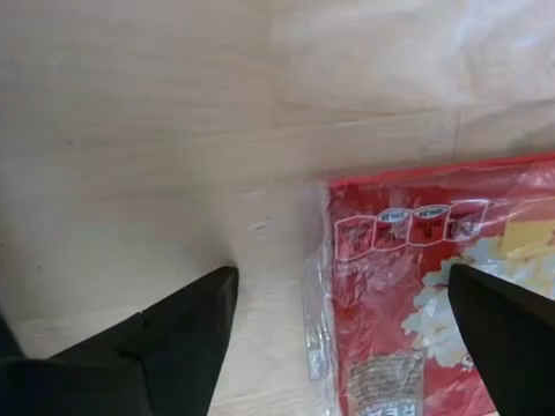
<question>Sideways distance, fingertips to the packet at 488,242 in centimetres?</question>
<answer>right by 4.2 centimetres</answer>
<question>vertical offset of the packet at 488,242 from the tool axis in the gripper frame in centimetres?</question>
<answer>up by 1.1 centimetres</answer>
